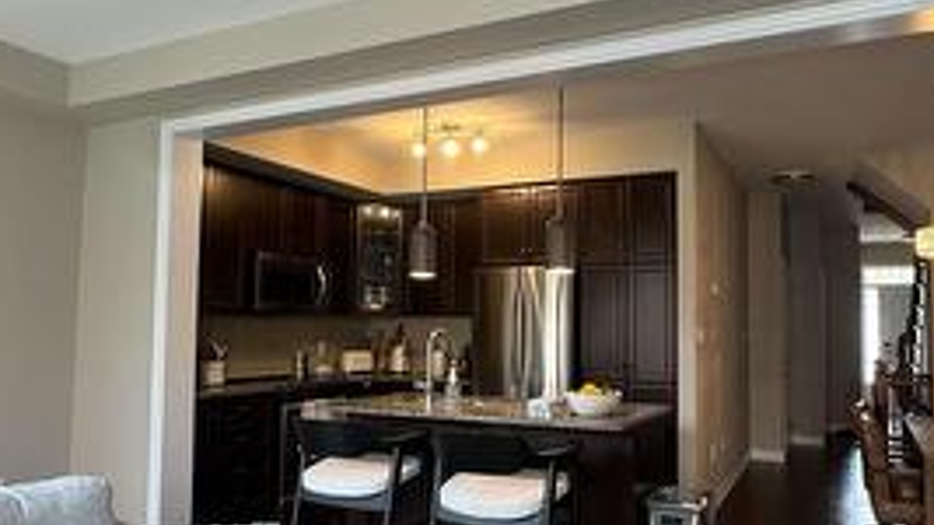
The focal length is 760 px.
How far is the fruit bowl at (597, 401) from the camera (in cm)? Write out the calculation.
Edge pixels: (566, 401), (621, 401)
Real size: about 27.6 cm
Size in the image = 621 - 566 = 55 px
Distance = focal length * real size / size in the image = 760 * 27.6 / 55 = 381.4 cm
